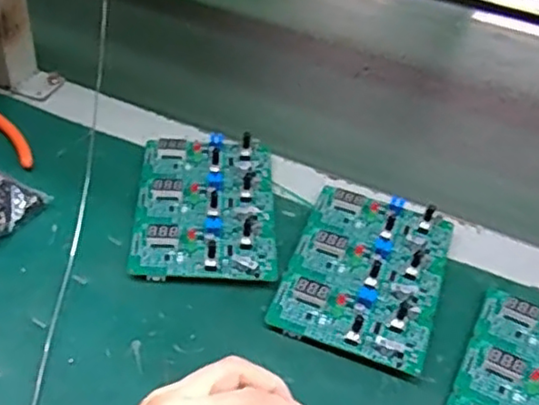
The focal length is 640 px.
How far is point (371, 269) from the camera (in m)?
0.455
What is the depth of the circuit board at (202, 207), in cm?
50.0
